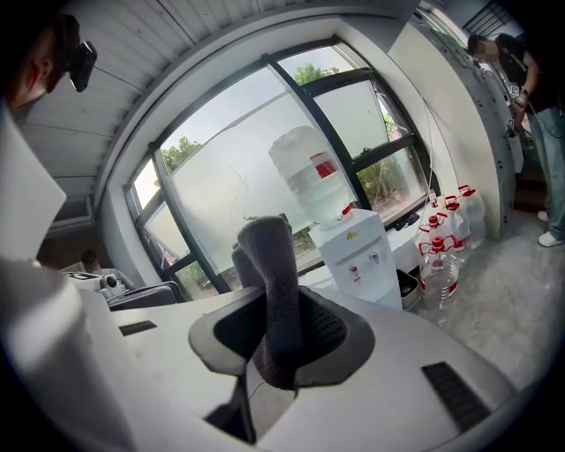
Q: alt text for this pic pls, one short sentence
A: A fisheye view from a gripper shows a dark grey fabric item in front, with windows and people in the background.
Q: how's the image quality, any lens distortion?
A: Strong fisheye distortion with dark corners
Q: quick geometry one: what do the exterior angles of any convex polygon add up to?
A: They always add up to 360 degrees, taking one at each vertex.
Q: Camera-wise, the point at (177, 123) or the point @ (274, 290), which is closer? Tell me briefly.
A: The point @ (274, 290) is nearer.
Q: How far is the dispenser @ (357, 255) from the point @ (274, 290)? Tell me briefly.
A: I'd say 0.58 m.
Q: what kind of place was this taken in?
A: Indoors, beside large windows
